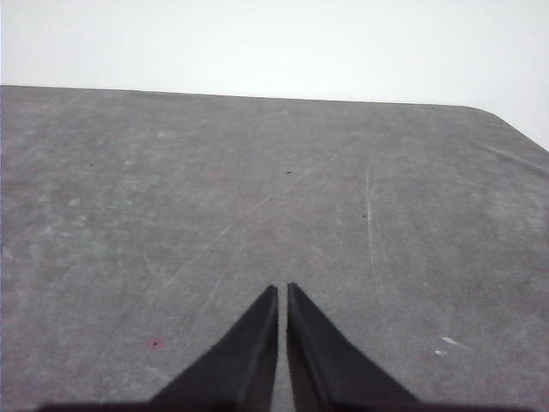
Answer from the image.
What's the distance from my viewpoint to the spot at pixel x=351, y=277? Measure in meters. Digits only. 0.310
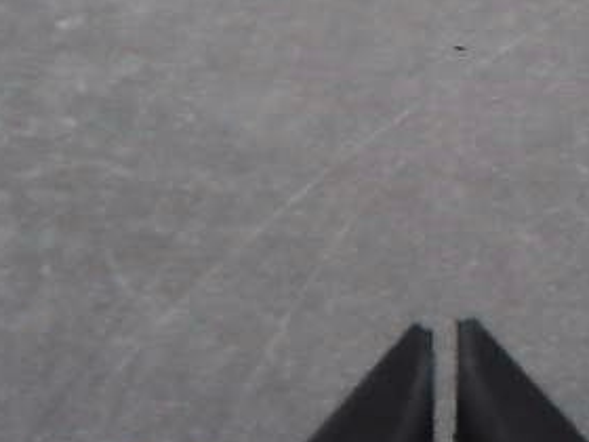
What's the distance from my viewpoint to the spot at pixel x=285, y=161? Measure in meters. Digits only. 0.374
